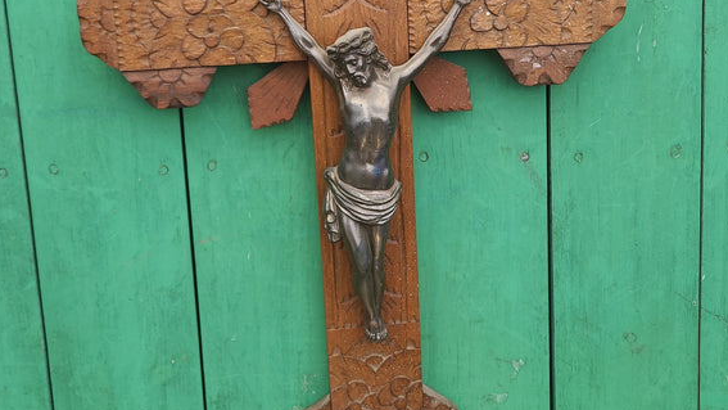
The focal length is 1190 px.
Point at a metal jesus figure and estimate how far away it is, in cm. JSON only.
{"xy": [366, 140], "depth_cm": 77.2}
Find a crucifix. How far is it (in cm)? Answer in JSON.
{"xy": [355, 54], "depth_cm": 75.7}
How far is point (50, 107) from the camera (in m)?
0.824
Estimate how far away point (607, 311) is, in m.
0.862
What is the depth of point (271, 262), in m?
0.843
